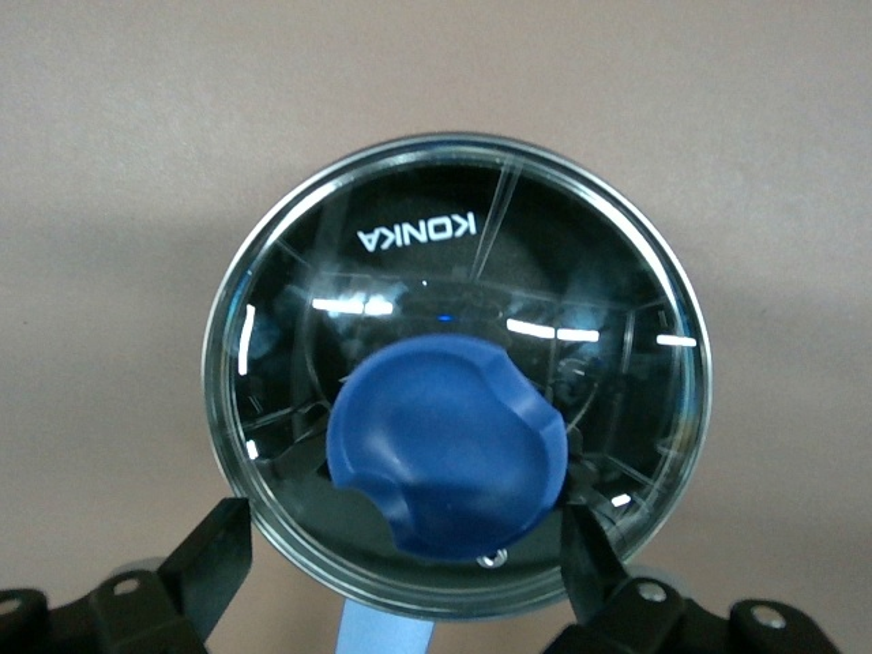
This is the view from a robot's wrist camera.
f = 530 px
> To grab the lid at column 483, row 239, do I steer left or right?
I'm going with right.
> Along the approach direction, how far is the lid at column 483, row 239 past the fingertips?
About 0.8 in, forward only.
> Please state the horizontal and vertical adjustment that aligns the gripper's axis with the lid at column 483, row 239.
You'd move 1.0 in right and 3.6 in up.
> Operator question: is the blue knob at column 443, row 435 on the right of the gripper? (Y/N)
Y
